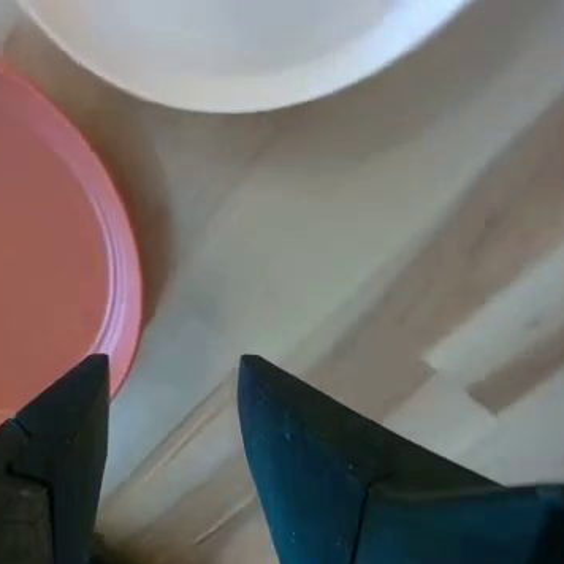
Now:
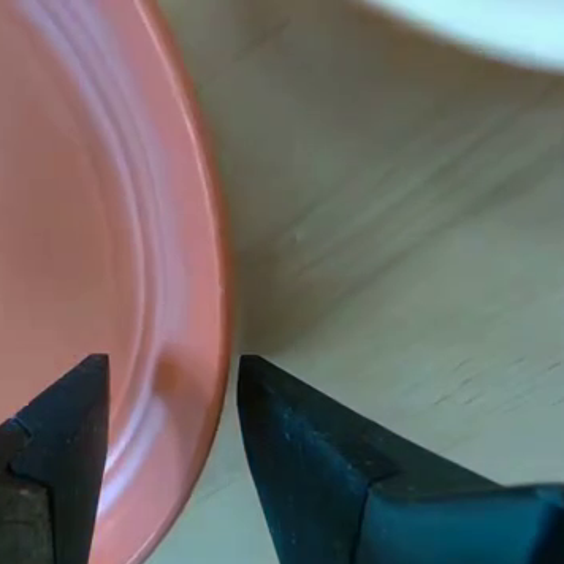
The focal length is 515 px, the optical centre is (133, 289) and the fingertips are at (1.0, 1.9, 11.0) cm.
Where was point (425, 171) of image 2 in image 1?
[236, 166]
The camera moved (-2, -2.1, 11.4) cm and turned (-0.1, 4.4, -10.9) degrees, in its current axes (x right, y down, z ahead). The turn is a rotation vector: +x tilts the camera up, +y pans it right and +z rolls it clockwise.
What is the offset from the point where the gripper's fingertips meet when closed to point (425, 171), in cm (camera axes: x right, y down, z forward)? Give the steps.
Match in image 1: (236, 166)
Lens distortion: small
Without the rotation = (236, 166) rotated by (0.1, -4.4, 10.9) degrees = (217, 184)
Disparity in x = 217 − 425 = -208 px
Pixels from centre = 217 − 133 = 84 px
Depth = (focal length × move right − pixels from centre × move ahead) / disparity = (515 × (-2) − 84 × 11.4) / (-208) = (-1030 − 957.6) / (-208) = -1987.6 / (-208) = 9.6 cm
Right of the camera = (x − centre x) × depth / focal length = (425 − 133) × 9.6 / 515 = 5.4 cm
Down from the camera = (y − centre y) × depth / focal length = (171 − 289) × 9.6 / 515 = -2.2 cm
Offset = (right, down, depth) − fingertips = (5.4, -2.2, 9.6) − (1.0, 1.9, 11.0) = (4.4, -4.1, -1.4) cm
Between the fingers? no
